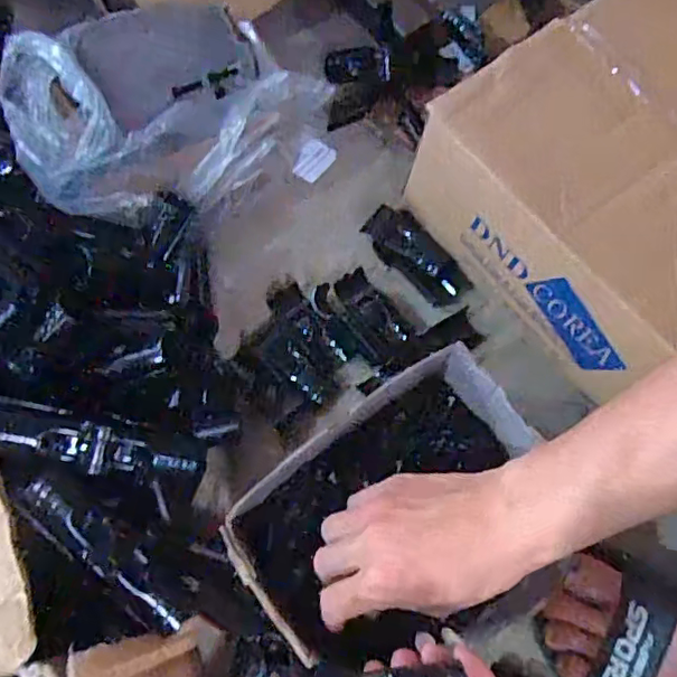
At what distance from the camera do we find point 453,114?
18.00 inches

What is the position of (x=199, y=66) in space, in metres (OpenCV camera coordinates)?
(-0.138, -0.270, 0.629)

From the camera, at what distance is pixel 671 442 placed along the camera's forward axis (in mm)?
314

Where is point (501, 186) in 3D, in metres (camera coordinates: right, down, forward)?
(0.113, -0.106, 0.444)

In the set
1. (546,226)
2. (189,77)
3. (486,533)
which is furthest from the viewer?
(189,77)

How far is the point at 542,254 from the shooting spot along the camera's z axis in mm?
451

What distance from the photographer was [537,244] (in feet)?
1.472

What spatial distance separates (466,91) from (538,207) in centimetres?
10.4

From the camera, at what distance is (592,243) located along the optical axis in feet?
1.413

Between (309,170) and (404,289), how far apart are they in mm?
152

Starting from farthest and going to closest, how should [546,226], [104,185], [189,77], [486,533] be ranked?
1. [189,77]
2. [104,185]
3. [546,226]
4. [486,533]

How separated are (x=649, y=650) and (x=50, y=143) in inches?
21.61

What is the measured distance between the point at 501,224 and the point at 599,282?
0.262 feet

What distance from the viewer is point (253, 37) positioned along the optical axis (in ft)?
1.820

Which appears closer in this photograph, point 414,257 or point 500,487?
point 500,487

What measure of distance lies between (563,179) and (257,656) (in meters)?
0.393

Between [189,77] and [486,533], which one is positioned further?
[189,77]

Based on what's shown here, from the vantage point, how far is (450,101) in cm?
46.1

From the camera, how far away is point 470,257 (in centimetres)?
52.1

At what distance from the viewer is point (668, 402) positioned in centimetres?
32.0

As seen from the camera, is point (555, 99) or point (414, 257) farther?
point (414, 257)

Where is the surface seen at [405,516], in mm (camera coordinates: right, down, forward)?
(39, 103, 372)

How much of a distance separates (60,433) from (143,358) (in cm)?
8.6
